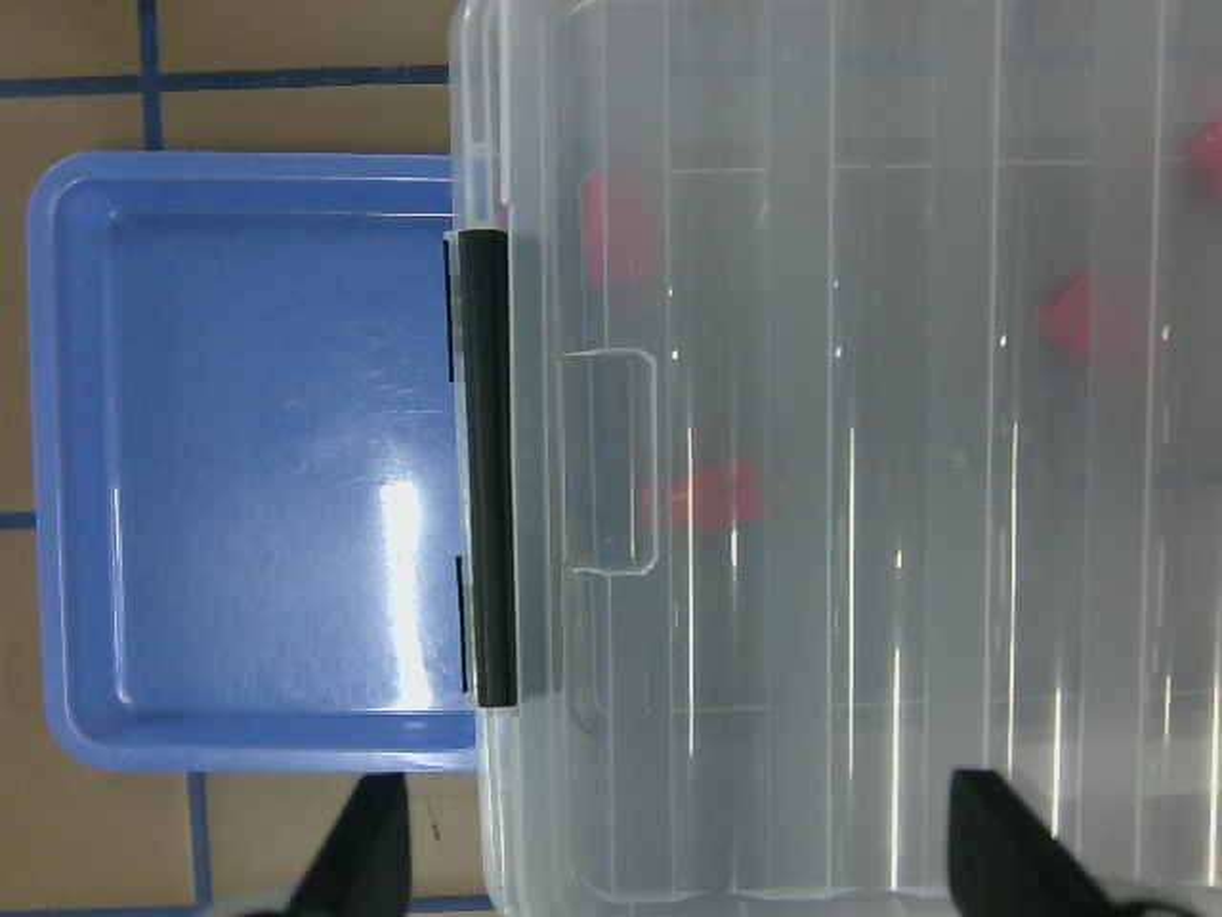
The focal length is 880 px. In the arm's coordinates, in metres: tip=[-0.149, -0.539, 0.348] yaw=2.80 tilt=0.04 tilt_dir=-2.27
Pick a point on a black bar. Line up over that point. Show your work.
Black bar: at (485, 470)
Where the gripper would land: (630, 522)
Error right in the image ~ -0.057 m
Error up in the image ~ 0.043 m
Image right, in the arm's axes = (cos(yaw), sin(yaw)) = (cos(2.80), sin(2.80)) = (-0.942, 0.335)
Image up, in the arm's axes = (-sin(yaw), cos(yaw)) = (-0.335, -0.942)
Move = error right * image right + error up * image up = -0.057 * (-0.942, 0.335) + 0.043 * (-0.335, -0.942) = (0.039, -0.060) m
Goal = tip + move = (-0.149, -0.539) + (0.039, -0.060) = (-0.110, -0.599) m
Distance to move = sqrt(0.039**2 + (-0.060)**2) = 0.072 m
Lined up before moving (within 0.02 m)? 0.072 >= 0.02, so no
